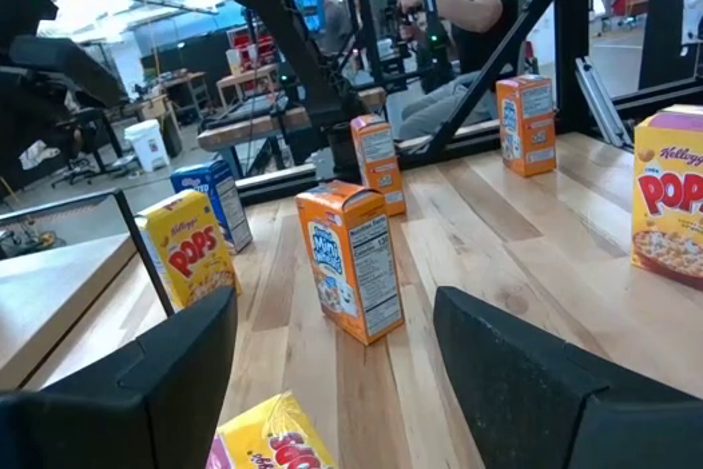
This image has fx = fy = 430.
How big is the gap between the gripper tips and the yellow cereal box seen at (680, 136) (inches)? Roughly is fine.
About 13 inches.
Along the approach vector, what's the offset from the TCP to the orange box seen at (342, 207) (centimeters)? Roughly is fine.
The orange box seen at (342, 207) is 21 centimeters ahead.
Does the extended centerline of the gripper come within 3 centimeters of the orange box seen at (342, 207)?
no
